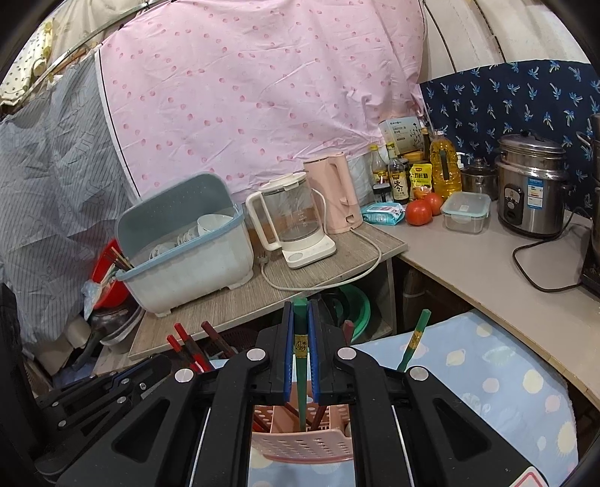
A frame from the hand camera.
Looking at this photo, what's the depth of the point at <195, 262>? 53.0 cm
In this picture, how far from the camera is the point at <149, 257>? 67.4 cm
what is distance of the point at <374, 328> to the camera 77.9 cm
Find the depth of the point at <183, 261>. 51.8 cm
